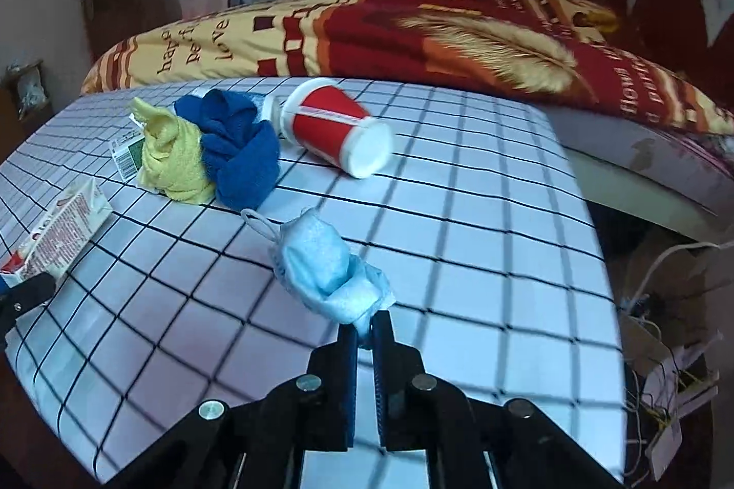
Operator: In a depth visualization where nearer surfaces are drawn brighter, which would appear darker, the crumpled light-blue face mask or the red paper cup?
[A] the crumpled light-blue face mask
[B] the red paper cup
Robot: B
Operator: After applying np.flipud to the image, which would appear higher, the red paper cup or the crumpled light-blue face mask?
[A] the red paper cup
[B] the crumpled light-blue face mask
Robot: B
